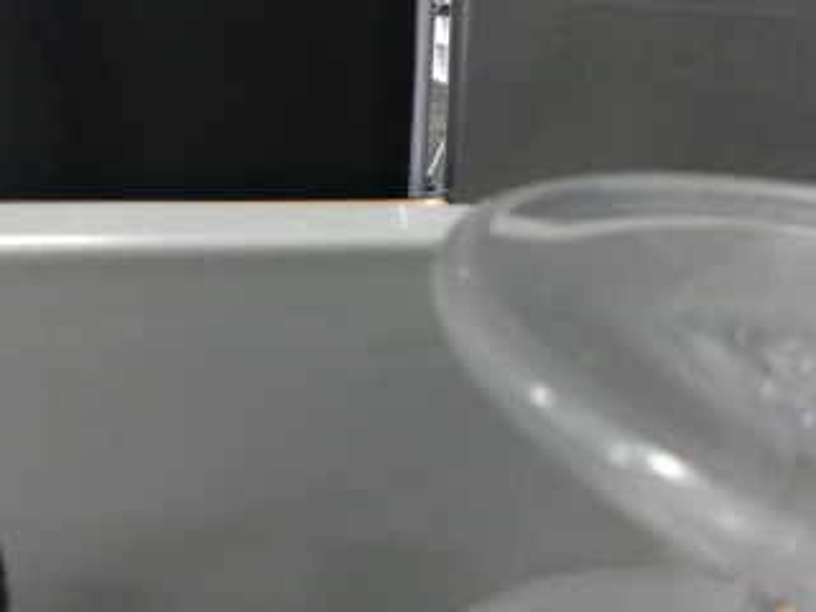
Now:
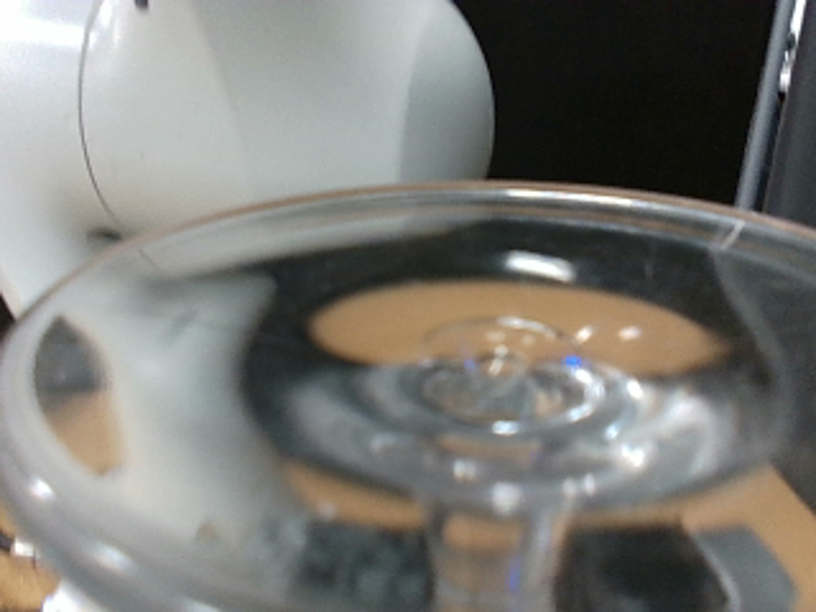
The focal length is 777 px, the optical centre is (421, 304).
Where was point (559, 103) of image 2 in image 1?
out of view
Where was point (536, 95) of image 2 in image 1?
out of view
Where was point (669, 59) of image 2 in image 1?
out of view
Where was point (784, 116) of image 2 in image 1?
out of view
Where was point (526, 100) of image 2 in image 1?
out of view
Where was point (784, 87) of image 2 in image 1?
out of view
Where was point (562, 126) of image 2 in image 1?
out of view
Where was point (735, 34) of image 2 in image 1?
out of view
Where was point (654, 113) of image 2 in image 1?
out of view
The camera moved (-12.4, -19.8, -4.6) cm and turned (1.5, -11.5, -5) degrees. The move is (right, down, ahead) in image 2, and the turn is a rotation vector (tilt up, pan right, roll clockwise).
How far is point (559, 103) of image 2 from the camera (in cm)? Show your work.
In image 1: out of view, so can't triangulate
Depth: about 65.4 cm
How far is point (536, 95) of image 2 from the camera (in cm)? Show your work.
In image 1: out of view, so can't triangulate
Depth: about 64.9 cm
